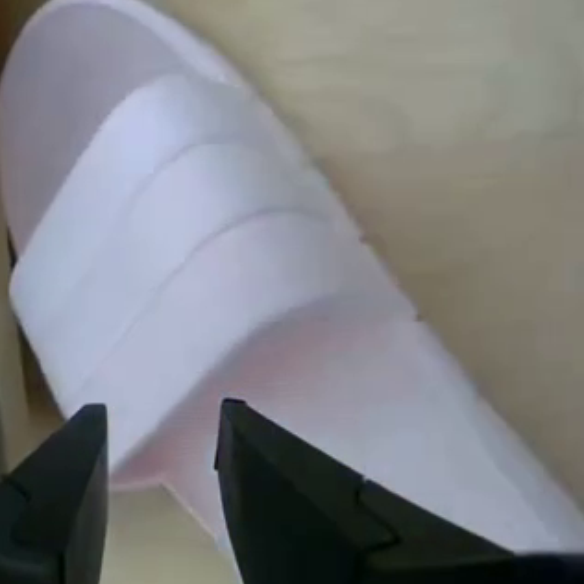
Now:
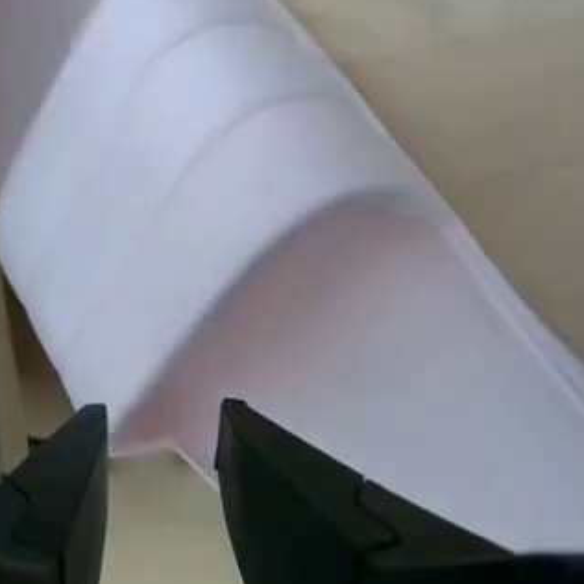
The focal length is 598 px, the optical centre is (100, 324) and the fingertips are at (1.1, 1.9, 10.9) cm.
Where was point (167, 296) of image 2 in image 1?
[163, 366]
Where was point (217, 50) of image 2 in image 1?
[210, 166]
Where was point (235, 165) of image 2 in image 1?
[223, 261]
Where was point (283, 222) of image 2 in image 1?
[268, 314]
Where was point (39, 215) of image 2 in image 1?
[54, 282]
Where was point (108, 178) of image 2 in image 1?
[117, 258]
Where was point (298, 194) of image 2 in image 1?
[281, 294]
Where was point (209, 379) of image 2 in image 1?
[201, 431]
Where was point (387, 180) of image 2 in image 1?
[356, 287]
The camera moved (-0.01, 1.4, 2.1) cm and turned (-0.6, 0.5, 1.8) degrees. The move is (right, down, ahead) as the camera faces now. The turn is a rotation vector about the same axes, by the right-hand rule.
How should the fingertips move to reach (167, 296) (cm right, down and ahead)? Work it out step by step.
In image 1: (163, 366)
Lens distortion: small
With the camera's turn undone = (163, 366) rotated by (0.6, -0.5, -1.8) degrees = (159, 358)
Disparity in y = 358 - 296 = 62 px
Pixels from centre = 358 - 324 = 34 px
Depth = (focal length * move down - pixels from centre * move ahead) / disparity = (598 * 1.4 - 34 * 2.1) / 62 = (837.2 - 71.4) / 62 = 765.8 / 62 = 12.4 cm
Right of the camera = (x - centre x) * depth / focal length = (167 - 100) * 12.4 / 598 = 1.4 cm
Down from the camera = (y - centre y) * depth / focal length = (296 - 324) * 12.4 / 598 = -0.6 cm
From the fingertips = (right, down, depth) - fingertips = (1.4, -0.6, 12.4) - (1.1, 1.9, 10.9) = (0.3, -2.5, 1.5) cm
Would the fingertips close on that exact spot? no
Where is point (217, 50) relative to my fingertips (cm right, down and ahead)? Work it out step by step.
In image 1: (210, 166)
Lens distortion: small
With the camera's turn undone = (210, 166) rotated by (0.6, -0.5, -1.8) degrees = (200, 156)
Disparity in y = 156 - 50 = 106 px
Pixels from centre = 156 - 324 = -168 px
Depth = (focal length * move down - pixels from centre * move ahead) / disparity = (598 * 1.4 - (-168) * 2.1) / 106 = (837.2 - (-352.8)) / 106 = 1190 / 106 = 11.2 cm
Right of the camera = (x - centre x) * depth / focal length = (217 - 100) * 11.2 / 598 = 2.2 cm
Down from the camera = (y - centre y) * depth / focal length = (50 - 324) * 11.2 / 598 = -5.1 cm
From the fingertips = (right, down, depth) - fingertips = (2.2, -5.1, 11.2) - (1.1, 1.9, 10.9) = (1.1, -7.0, 0.3) cm
Would the fingertips close on that exact spot? no
